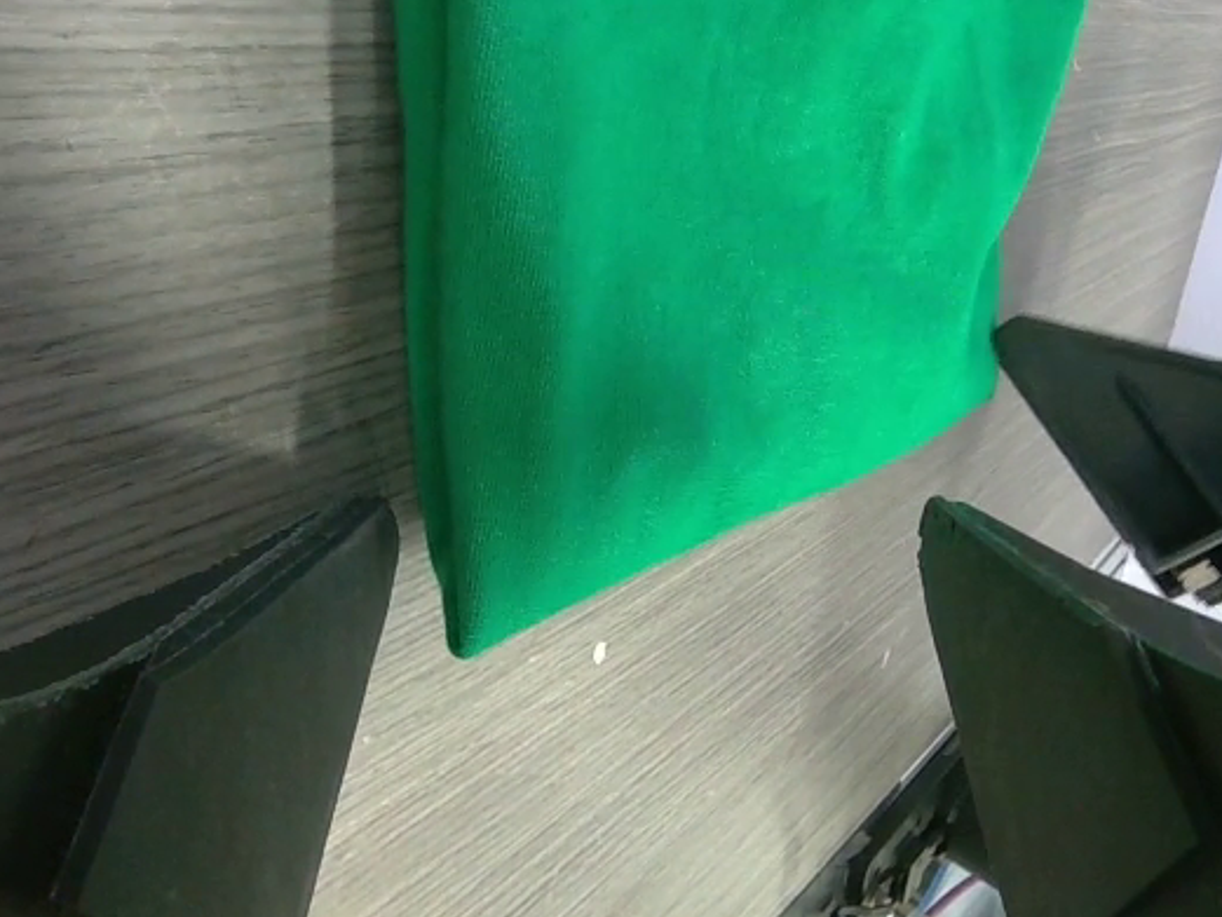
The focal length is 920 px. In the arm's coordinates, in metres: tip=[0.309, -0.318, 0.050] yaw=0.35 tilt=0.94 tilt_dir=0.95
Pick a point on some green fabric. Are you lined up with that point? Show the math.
Green fabric: pixel (730, 83)
Where the gripper would land, going straight down: (615, 499)
Offset right in the image ≈ 0.038 m
Offset up in the image ≈ 0.064 m
Image right, in the arm's axes = (cos(yaw), sin(yaw)) = (cos(0.35), sin(0.35)) = (0.939, 0.343)
Image up, in the arm's axes = (-sin(yaw), cos(yaw)) = (-0.343, 0.939)
Move = offset right * image right + offset up * image up = 0.038 * (0.939, 0.343) + 0.064 * (-0.343, 0.939) = (0.014, 0.073) m
New position = tip + move = (0.309, -0.318) + (0.014, 0.073) = (0.323, -0.245) m
Length of the move = sqrt(0.014^2 + 0.073^2) = 0.074 m
Lined up (within 0.02 m)? 0.074 >= 0.02, so no
